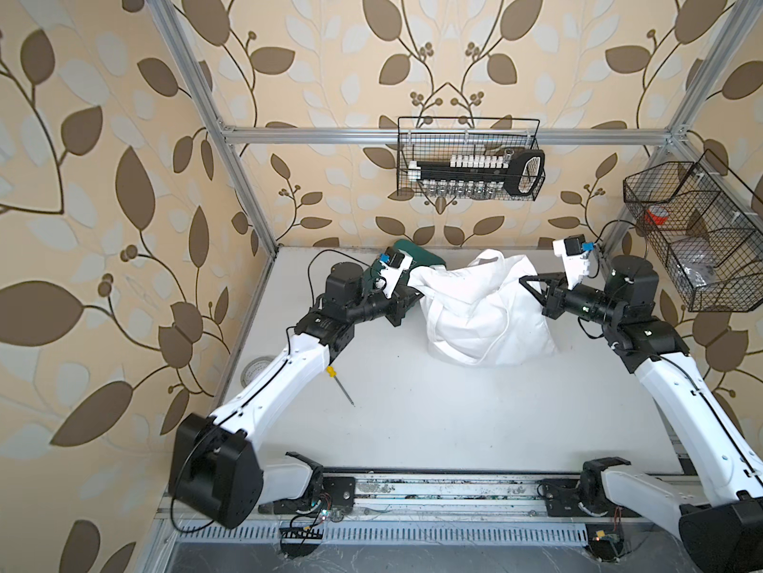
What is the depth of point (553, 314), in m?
0.63
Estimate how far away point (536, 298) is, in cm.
67.9
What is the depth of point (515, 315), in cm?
75.2
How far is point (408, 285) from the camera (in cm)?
72.2
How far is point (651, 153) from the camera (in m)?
0.99
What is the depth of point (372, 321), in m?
0.68
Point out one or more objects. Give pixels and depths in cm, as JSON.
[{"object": "red small item in basket", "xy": [658, 214], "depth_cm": 89.1}, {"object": "black socket bit set", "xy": [521, 173], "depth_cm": 85.2}]
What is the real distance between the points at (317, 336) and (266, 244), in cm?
78.8
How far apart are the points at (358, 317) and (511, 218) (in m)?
0.73
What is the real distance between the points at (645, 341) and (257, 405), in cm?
54.8
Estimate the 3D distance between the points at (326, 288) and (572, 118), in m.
0.78
